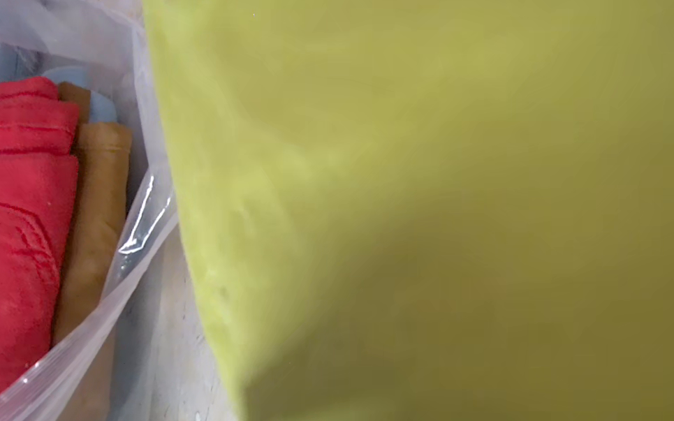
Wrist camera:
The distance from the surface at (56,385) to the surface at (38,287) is 9.3 cm.
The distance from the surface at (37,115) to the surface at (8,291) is 9.5 cm.
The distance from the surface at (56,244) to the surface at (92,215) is 2.4 cm.
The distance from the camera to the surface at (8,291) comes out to 27.0 cm.
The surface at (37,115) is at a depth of 29.1 cm.
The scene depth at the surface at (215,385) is 26.9 cm.
